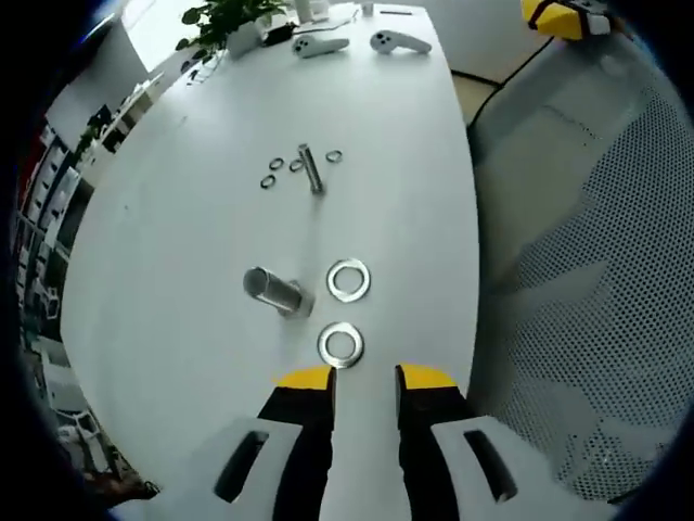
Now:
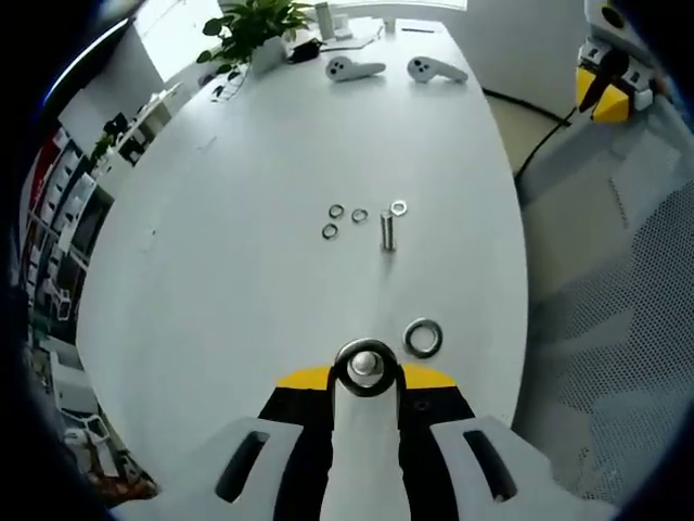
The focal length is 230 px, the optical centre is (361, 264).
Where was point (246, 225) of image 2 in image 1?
[201, 185]
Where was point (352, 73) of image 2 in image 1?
[317, 49]
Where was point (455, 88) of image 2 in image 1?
[419, 58]
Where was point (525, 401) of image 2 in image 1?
[484, 366]
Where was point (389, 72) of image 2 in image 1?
[353, 46]
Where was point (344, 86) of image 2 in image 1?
[310, 62]
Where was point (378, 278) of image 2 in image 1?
[308, 220]
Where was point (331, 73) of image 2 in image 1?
[296, 50]
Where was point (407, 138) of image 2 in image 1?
[357, 99]
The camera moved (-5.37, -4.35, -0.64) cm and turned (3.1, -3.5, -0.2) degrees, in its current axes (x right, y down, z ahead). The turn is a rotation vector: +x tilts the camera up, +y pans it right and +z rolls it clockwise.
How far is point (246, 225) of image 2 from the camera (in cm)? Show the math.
Same point in image 1: (201, 185)
Lens distortion: too large to triangulate
Depth ≈ 27.0 cm
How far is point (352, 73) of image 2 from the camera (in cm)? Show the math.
Same point in image 1: (317, 49)
Lens distortion: too large to triangulate
Depth ≈ 37.5 cm
